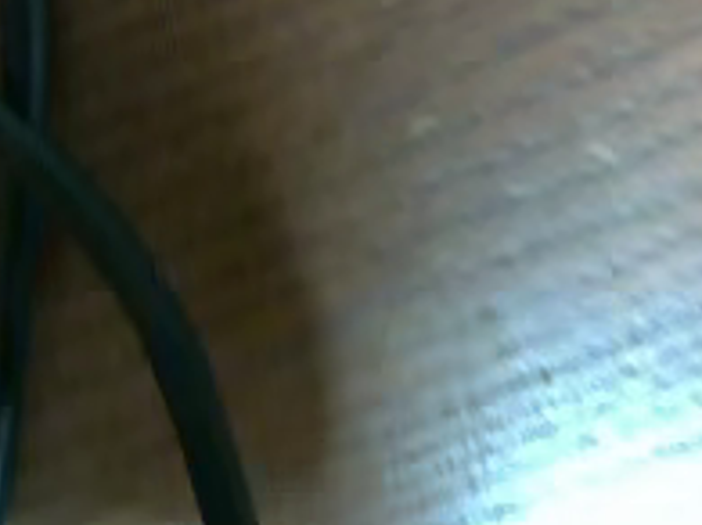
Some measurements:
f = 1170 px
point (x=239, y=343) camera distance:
11.6 cm
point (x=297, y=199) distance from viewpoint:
11.3 cm
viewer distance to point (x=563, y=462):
12.0 cm
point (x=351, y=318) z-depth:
11.6 cm
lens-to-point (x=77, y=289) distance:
11.3 cm
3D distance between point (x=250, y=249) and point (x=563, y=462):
3.7 cm
